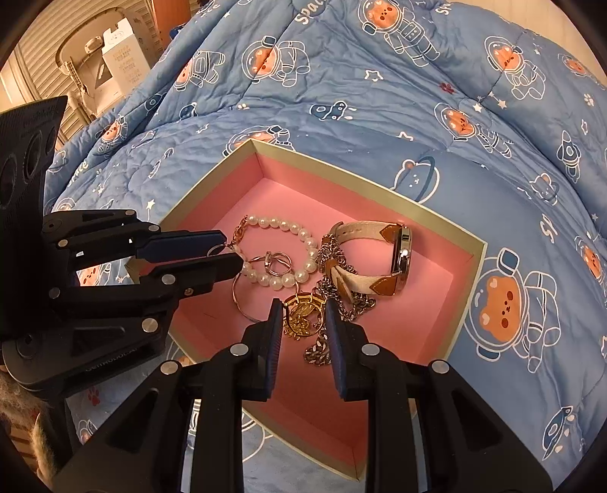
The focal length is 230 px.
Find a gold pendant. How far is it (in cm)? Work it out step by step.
Position in the image: (302, 305)
Edge pixels: (304, 337), (305, 293)
Span in pixels = √((305 − 304)² + (337 − 293)²) = 44 px
Real span ≈ 3.0 cm
Distance = focal length × real span ÷ span in pixels = 230 × 3.0 ÷ 44 = 15.7 cm
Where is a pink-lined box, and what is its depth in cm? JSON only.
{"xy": [262, 178], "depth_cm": 21.9}
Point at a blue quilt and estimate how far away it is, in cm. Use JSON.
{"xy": [450, 105], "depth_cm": 22.8}
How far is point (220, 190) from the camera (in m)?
0.184
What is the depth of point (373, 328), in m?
0.141
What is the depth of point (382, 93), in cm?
25.1
